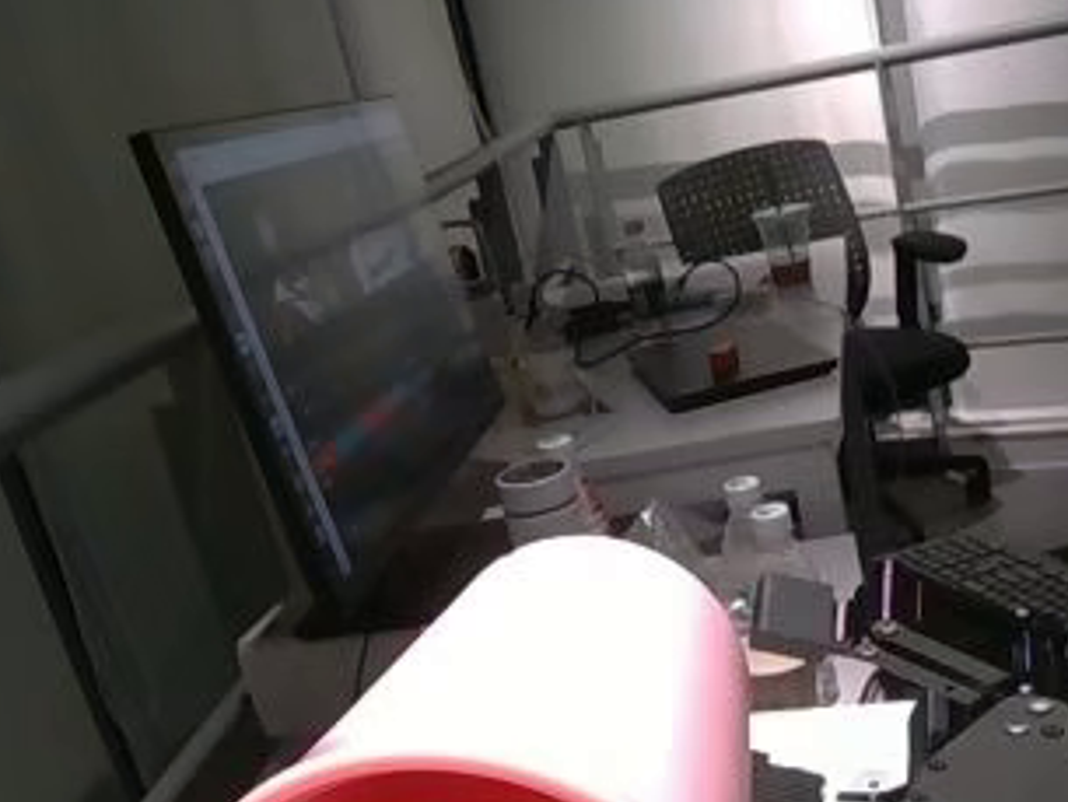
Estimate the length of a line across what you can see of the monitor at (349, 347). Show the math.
Real size ≈ 35.8 cm
Edges: (260, 117), (416, 518)
Apparent size = √((416 - 260)² + (518 - 117)²) = 430 px
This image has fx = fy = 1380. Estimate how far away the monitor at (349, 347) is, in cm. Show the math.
Distance from the camera = focal length · real size / apparent size = 1380 · 35.8 / 430 = 114.9 cm
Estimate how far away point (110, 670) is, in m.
1.392
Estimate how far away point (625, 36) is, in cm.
320.7
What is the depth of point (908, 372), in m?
2.992
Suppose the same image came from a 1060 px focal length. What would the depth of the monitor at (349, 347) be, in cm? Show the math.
Distance from the camera = focal length · real size / apparent size = 1060 · 35.8 / 430 = 88.3 cm
